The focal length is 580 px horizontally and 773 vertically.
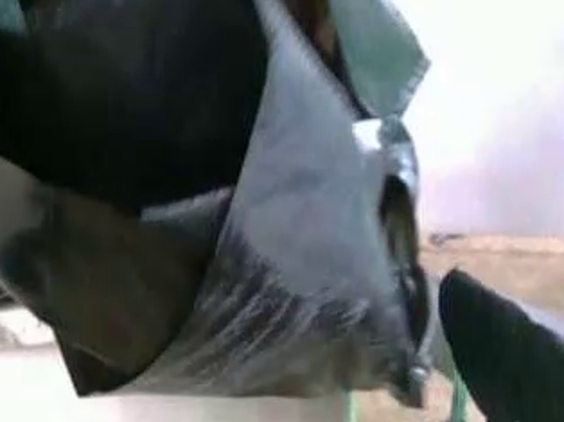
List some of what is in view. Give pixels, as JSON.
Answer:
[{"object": "bag", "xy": [130, 211]}]

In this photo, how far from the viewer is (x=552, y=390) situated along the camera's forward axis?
0.336 ft

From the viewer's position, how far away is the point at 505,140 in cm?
82.5

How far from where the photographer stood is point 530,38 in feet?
2.573

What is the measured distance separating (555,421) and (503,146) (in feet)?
2.514

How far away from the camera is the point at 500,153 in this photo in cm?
83.0

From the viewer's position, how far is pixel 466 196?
33.87 inches

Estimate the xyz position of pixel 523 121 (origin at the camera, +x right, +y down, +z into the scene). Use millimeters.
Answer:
(294, -80, 811)

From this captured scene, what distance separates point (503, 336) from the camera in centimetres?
11.4

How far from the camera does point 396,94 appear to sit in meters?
0.247

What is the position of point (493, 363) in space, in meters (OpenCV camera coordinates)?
(0.039, 0.022, 0.117)

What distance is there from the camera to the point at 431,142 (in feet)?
2.802
